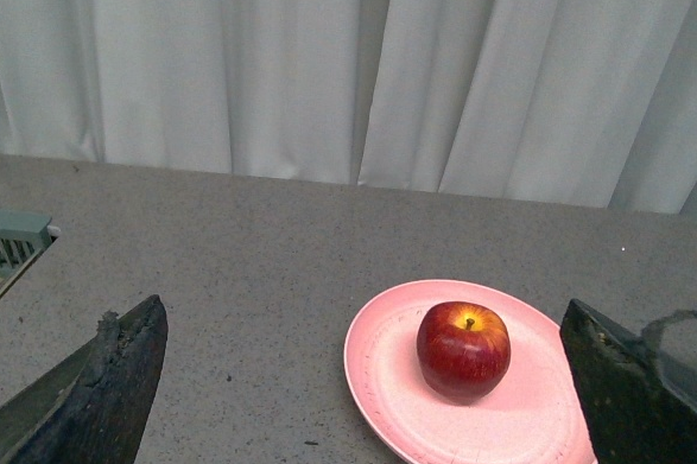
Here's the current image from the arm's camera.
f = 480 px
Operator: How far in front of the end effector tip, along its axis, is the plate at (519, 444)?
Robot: 16.1 cm
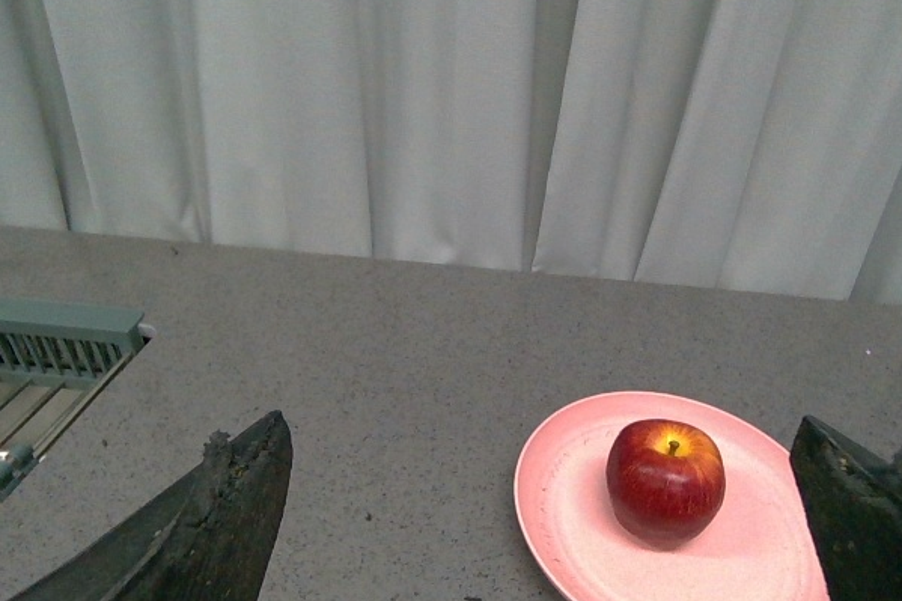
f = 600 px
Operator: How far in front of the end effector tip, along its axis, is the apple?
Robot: 20.7 cm
